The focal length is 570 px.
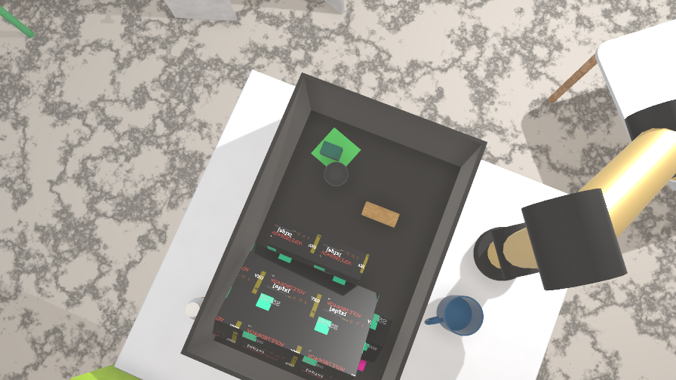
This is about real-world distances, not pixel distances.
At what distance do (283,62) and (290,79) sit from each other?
0.075m

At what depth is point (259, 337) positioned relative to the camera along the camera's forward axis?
105.0 centimetres

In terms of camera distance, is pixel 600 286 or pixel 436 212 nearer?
pixel 436 212

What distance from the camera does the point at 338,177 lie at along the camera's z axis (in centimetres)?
128.4

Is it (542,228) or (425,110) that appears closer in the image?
(542,228)

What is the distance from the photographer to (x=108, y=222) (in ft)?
7.100

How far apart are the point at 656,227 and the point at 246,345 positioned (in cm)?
171.6

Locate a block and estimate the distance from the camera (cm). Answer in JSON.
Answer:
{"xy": [331, 151], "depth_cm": 131.3}

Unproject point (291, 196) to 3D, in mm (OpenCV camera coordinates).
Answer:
(-109, 15, 1336)

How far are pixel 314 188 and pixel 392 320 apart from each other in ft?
1.154

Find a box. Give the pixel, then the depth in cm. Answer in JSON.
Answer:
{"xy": [297, 315], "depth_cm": 109.9}

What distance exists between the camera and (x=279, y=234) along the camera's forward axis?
1164 mm

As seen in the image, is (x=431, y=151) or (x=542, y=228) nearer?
(x=542, y=228)

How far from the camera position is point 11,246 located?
2.157m

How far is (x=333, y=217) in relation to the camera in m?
1.325

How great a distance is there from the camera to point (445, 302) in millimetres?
1218

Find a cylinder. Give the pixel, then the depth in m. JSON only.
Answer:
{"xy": [380, 214], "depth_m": 1.290}

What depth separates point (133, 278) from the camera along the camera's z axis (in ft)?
6.974

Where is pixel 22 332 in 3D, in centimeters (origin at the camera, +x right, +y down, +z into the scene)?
(-117.1, 52.7, 210.2)

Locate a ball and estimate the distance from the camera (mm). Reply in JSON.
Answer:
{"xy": [336, 173], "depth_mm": 1282}

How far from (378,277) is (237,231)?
36.8 centimetres
